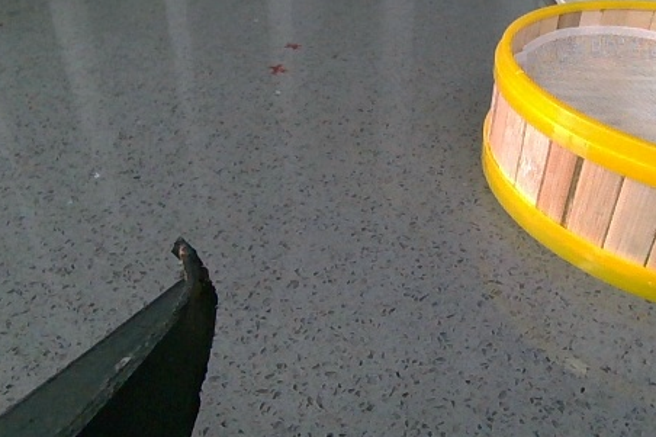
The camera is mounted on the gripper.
whats the distance gripper tips -> the steamer basket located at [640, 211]
In cm, please. Tell me briefly.
14.9 centimetres in a straight line.
